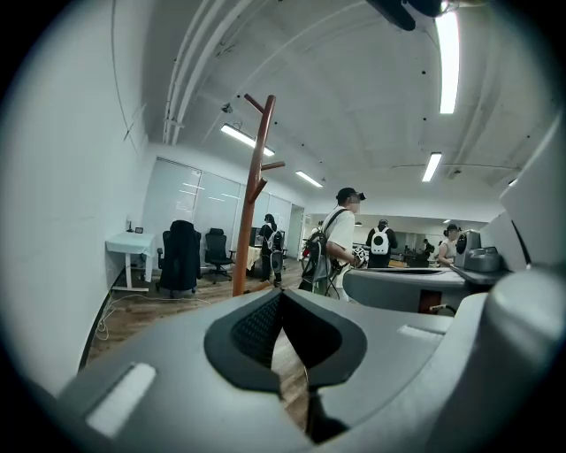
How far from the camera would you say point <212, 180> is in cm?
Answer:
278
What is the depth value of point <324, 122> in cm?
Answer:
239
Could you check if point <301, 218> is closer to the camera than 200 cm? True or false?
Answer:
False
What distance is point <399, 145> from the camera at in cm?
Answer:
233
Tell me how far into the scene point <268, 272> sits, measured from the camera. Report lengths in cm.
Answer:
280
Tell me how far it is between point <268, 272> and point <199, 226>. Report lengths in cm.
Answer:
182
